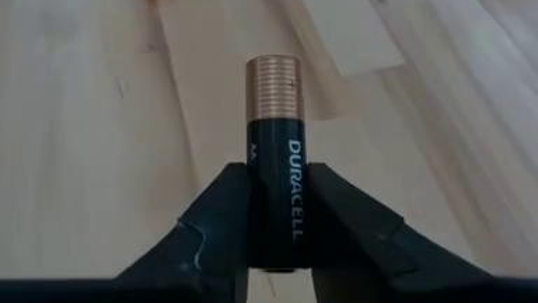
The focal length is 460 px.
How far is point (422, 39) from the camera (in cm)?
27.7
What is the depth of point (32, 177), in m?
0.225
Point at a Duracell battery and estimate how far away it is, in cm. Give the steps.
Pixel: (273, 152)
Edge pixels: (274, 55), (278, 269)
Size in pixels = √((278 - 274)² + (269 - 55)²) = 214 px
Real size ≈ 4.8 cm
Depth = focal length × real size / size in pixels = 460 × 4.8 / 214 = 10.3 cm
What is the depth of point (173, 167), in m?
0.228
